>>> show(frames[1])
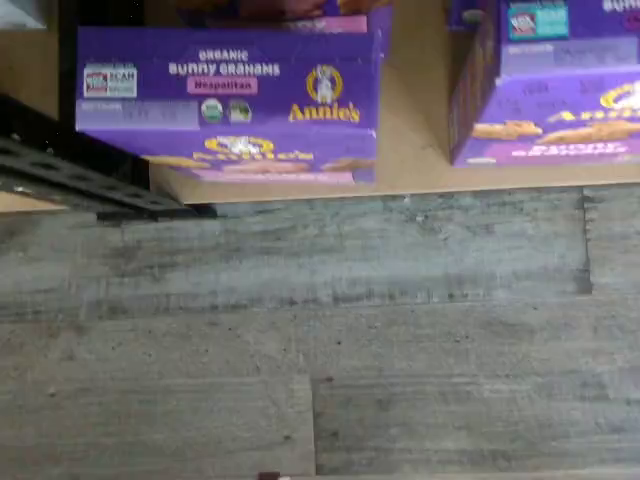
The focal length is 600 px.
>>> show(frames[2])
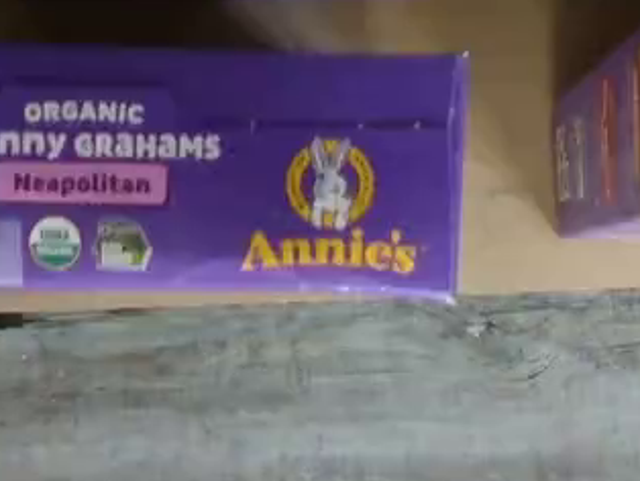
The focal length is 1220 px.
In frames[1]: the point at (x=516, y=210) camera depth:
52 cm
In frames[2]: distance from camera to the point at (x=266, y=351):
49 cm
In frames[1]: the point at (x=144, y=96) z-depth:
27 cm
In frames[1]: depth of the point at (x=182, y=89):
27 cm
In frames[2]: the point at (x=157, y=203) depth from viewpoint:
22 cm
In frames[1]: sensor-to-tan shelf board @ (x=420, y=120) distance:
46 cm
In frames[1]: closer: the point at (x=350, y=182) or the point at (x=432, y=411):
the point at (x=350, y=182)
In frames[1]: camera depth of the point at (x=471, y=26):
45 cm
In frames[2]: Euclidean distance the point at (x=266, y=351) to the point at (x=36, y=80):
28 cm
